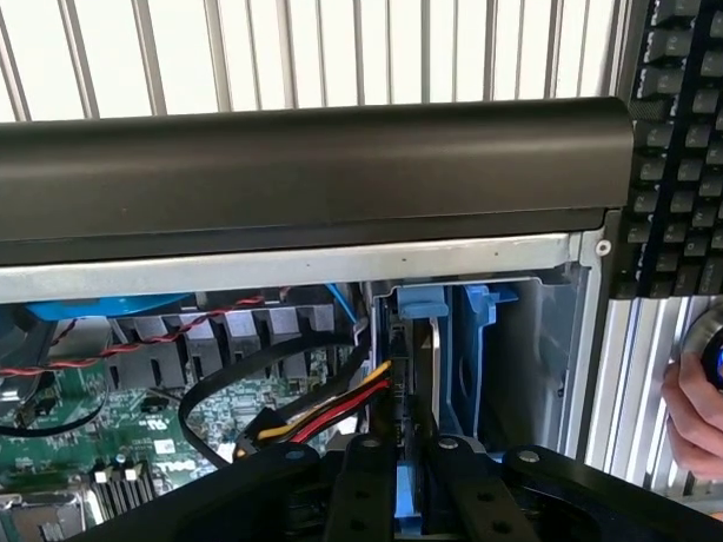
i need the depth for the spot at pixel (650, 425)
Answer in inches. ~15.1 in
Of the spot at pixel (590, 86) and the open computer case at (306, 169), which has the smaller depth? The open computer case at (306, 169)
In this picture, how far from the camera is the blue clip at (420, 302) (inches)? ~6.1 in
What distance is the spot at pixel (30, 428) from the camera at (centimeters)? ~31.2 cm
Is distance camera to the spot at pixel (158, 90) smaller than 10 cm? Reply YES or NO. NO
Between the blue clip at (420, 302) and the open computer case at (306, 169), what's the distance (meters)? ~0.059 m
